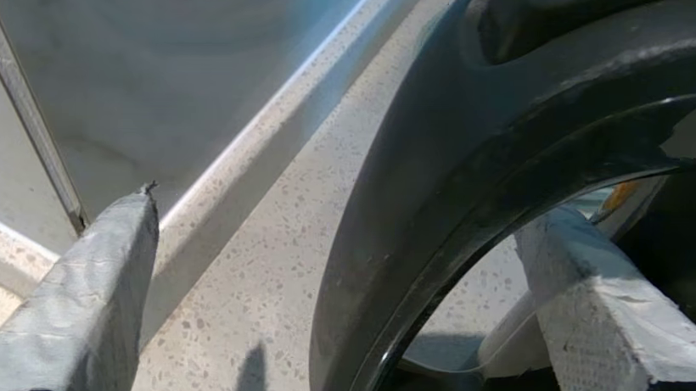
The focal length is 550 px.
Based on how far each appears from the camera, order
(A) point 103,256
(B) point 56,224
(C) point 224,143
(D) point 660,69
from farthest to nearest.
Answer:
(C) point 224,143
(B) point 56,224
(A) point 103,256
(D) point 660,69

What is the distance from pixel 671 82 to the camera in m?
0.08

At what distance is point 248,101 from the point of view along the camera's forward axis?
0.30 m

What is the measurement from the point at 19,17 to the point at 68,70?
0.085 ft

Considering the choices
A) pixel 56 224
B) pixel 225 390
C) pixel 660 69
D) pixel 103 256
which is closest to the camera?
pixel 660 69

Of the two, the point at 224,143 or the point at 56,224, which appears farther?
the point at 224,143

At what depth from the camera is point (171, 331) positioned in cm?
26.9

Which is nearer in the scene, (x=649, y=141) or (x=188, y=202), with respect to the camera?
(x=649, y=141)

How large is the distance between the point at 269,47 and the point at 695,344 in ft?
0.82

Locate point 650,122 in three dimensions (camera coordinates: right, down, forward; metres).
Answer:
(0.042, -0.010, 0.082)

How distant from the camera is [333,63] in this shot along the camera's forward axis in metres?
0.36

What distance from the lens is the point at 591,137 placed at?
0.09 meters

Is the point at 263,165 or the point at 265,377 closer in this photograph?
the point at 265,377

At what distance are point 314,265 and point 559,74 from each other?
23.4cm

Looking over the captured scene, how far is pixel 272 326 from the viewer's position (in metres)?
0.28

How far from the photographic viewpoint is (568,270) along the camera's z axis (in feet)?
0.38

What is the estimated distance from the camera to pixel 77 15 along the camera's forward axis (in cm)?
16.4

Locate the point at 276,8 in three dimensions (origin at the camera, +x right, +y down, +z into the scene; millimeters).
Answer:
(-38, -97, 292)

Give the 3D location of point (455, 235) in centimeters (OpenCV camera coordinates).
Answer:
(1.9, 0.7, 10.0)

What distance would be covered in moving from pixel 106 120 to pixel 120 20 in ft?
0.12

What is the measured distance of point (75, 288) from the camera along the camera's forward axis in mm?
96

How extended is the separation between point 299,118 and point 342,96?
68 mm

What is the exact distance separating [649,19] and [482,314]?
0.24 meters
